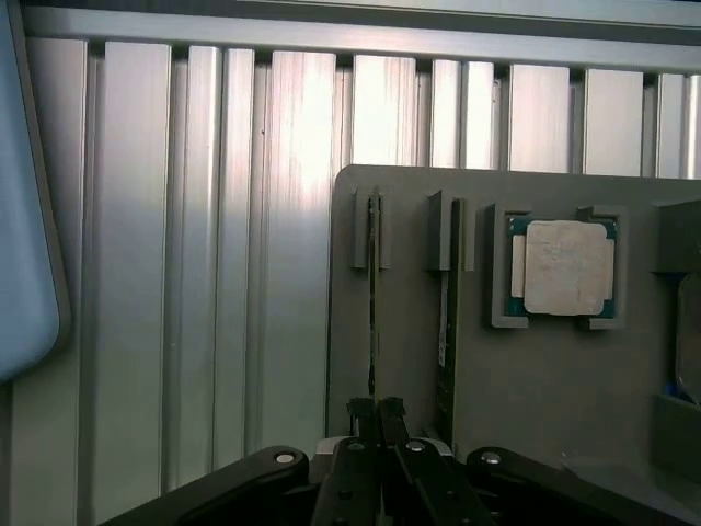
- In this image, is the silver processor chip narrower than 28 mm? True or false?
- False
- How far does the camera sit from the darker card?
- 201 mm
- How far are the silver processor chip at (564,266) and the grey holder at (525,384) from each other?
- 60 mm
